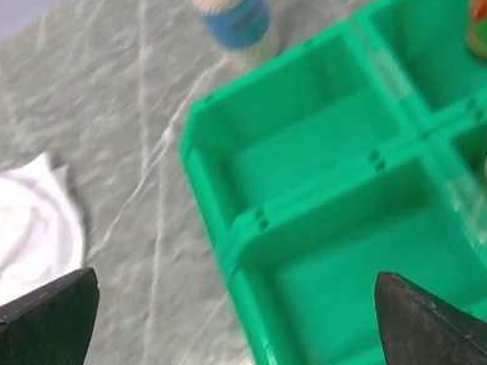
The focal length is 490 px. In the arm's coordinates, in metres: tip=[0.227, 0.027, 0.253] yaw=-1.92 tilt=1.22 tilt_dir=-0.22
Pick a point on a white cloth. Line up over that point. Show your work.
White cloth: at (5, 236)
Spot straight below the gripper: (357, 344)
Error right in the image ≈ -0.339 m
Error up in the image ≈ 0.111 m
Image right, in the arm's axes = (cos(yaw), sin(yaw)) = (cos(-1.92), sin(-1.92)) = (-0.342, -0.940)
Image up, in the arm's axes = (-sin(yaw), cos(yaw)) = (0.940, -0.342)
Move = error right · image right + error up · image up = -0.339 · (-0.342, -0.940) + 0.111 · (0.940, -0.342) = (0.220, 0.281) m
Goal = tip + move = (0.227, 0.027) + (0.220, 0.281) = (0.447, 0.308) m
Distance to move = √(0.220² + 0.281²) = 0.357 m
Lined up before the move (within 0.02 m)? 0.357 ≥ 0.02, so no
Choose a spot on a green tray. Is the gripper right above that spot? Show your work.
Green tray: at (336, 132)
Spot straight below the gripper: (357, 344)
Error right in the image ≈ -0.007 m
Error up in the image ≈ 0.184 m
Image right, in the arm's axes = (cos(yaw), sin(yaw)) = (cos(-1.92), sin(-1.92)) = (-0.342, -0.940)
Image up, in the arm's axes = (-sin(yaw), cos(yaw)) = (0.940, -0.342)
Move = error right · image right + error up · image up = -0.007 · (-0.342, -0.940) + 0.184 · (0.940, -0.342) = (0.175, -0.056) m
Goal = tip + move = (0.227, 0.027) + (0.175, -0.056) = (0.402, -0.029) m
Distance to move = √(0.175² + (-0.056)²) = 0.184 m
Lined up (within 0.02 m)? 0.184 ≥ 0.02, so no
